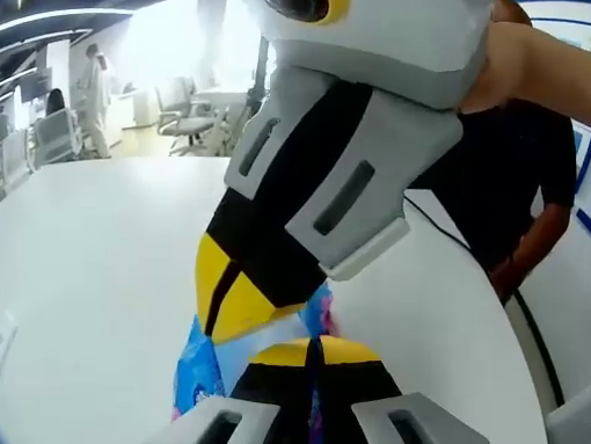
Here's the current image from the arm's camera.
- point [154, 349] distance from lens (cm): 15.3
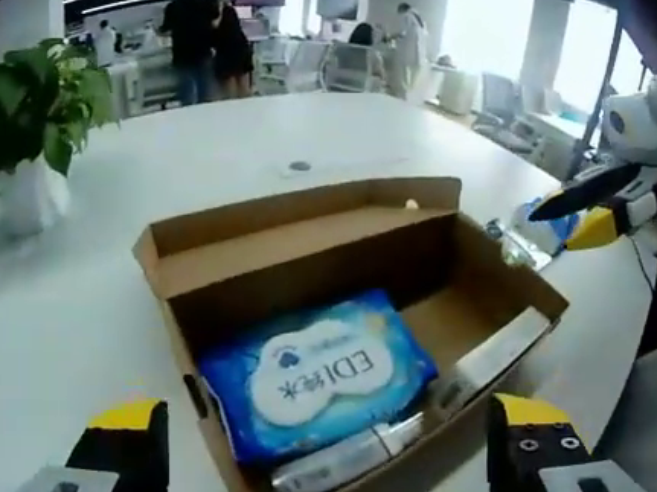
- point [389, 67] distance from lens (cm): 332.9
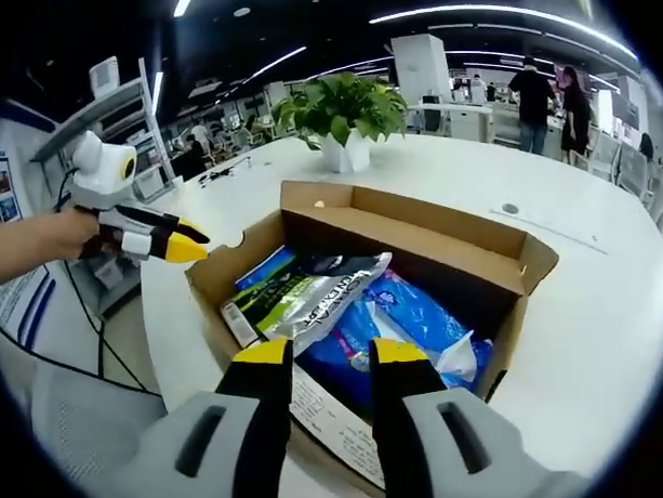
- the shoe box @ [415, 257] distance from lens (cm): 17.7
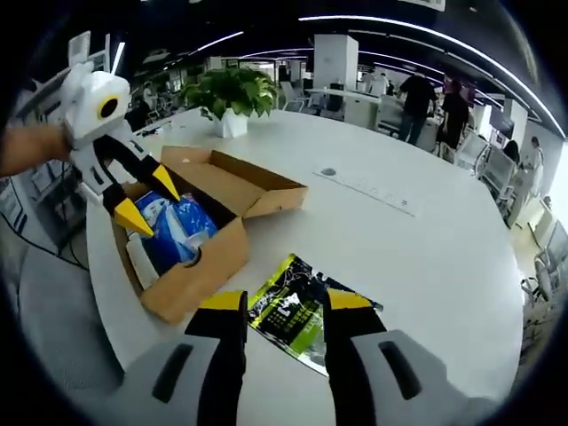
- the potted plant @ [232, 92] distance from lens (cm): 54.8
